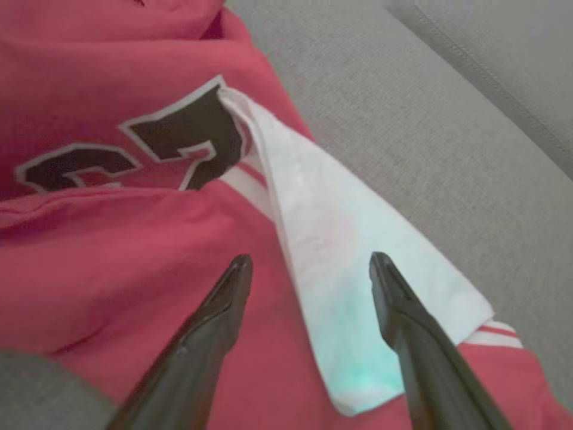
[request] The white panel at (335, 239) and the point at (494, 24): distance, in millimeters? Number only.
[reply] 503
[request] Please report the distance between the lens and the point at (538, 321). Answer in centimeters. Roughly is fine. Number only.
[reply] 17
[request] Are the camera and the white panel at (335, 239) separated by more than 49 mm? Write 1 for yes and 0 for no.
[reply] 1
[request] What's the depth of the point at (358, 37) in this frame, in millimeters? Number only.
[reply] 246
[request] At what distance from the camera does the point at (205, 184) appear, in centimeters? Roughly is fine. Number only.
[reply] 14
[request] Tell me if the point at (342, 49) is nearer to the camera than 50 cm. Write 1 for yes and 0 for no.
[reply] 1
